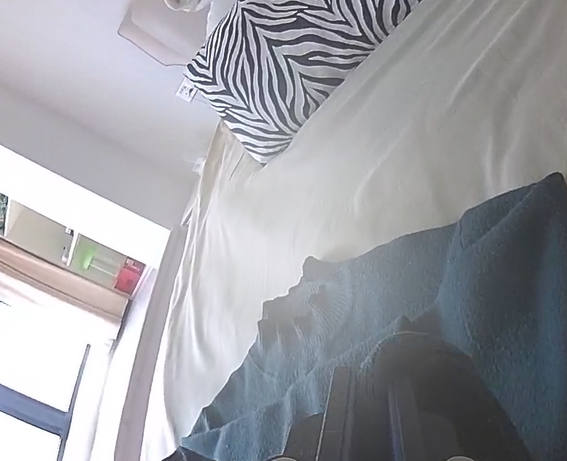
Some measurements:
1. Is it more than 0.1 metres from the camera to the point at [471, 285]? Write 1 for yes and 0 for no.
1
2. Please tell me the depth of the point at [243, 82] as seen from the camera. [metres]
0.800 metres
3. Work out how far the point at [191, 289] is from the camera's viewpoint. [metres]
0.881 metres
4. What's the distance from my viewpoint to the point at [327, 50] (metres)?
0.696 metres
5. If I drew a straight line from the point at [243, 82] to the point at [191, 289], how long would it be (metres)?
0.402 metres
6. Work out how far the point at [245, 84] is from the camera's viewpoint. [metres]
0.799 metres
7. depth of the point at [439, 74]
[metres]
0.414 metres
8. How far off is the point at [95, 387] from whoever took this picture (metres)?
2.398 metres
